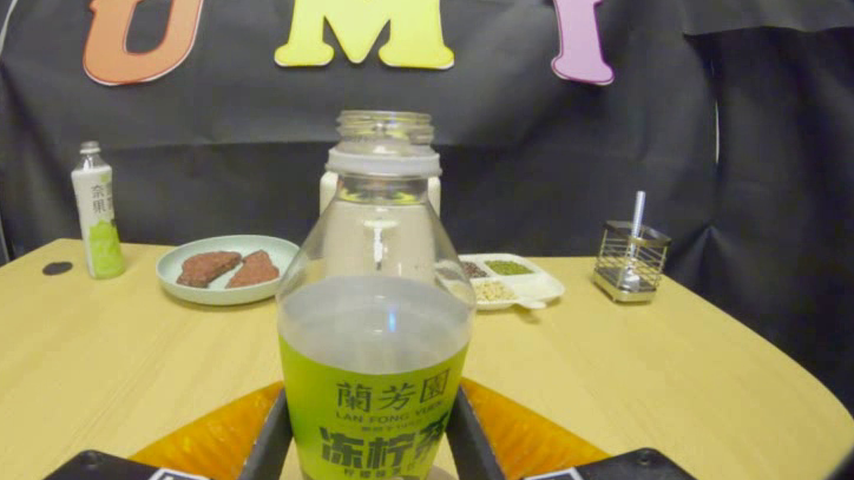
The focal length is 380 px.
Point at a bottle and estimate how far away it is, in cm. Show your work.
Pixel: (376, 291)
Endpoints: (278, 320), (471, 320)
Size in pixels = 471 - 278 = 193 px
True size ≈ 5.6 cm
Depth = focal length · true size / size in pixels = 380 · 5.6 / 193 = 11.0 cm
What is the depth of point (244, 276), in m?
0.462
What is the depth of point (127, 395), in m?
0.224
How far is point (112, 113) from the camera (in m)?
0.571
